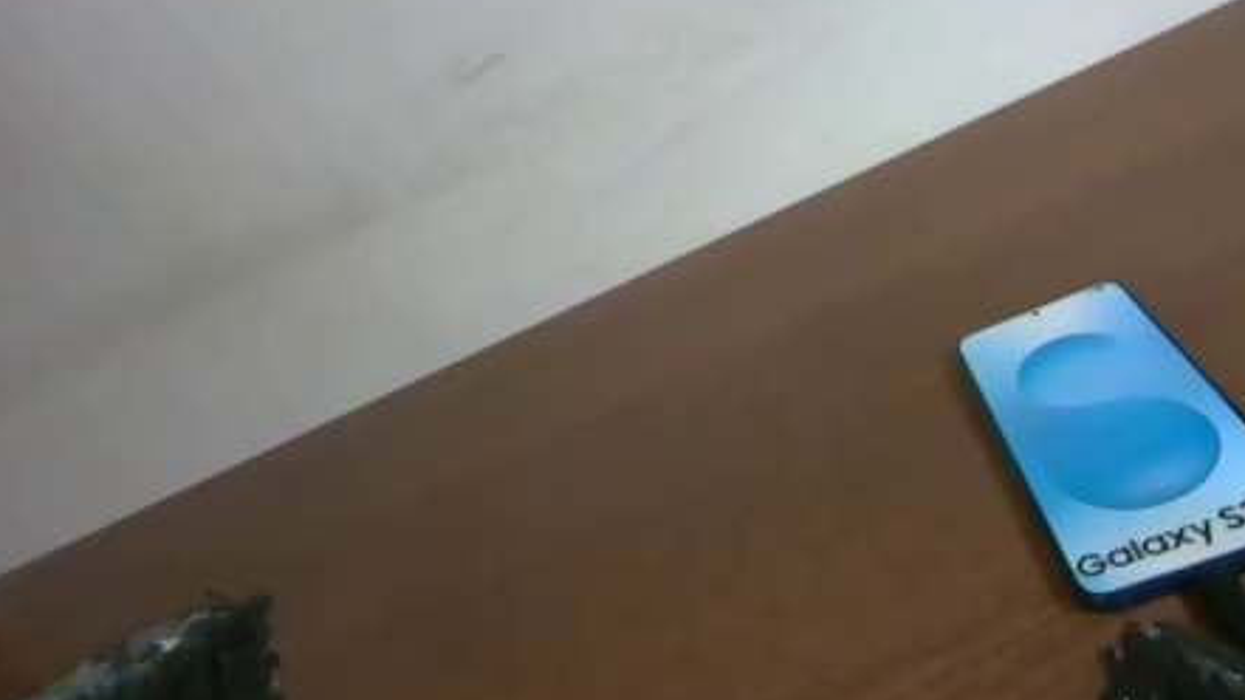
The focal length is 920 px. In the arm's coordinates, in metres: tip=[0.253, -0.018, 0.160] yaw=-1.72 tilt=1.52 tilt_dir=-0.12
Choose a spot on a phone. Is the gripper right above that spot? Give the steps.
Phone: at (1175, 503)
Spot straight below the gripper: below the picture
Gap right in the picture ~ 0.089 m
Gap up in the picture ~ 0.162 m
Picture right, in the arm's axes = (cos(yaw), sin(yaw)) = (cos(-1.72), sin(-1.72)) = (-0.149, -0.989)
Picture up, in the arm's axes = (-sin(yaw), cos(yaw)) = (0.989, -0.149)
Move = gap right * picture right + gap up * picture up = 0.089 * (-0.149, -0.989) + 0.162 * (0.989, -0.149) = (0.147, -0.112) m
New position = tip + move = (0.253, -0.018) + (0.147, -0.112) = (0.400, -0.130) m
Length of the move = sqrt(0.147**2 + (-0.112)**2) = 0.185 m
Lined up (within 0.02 m)? 0.185 >= 0.02, so no
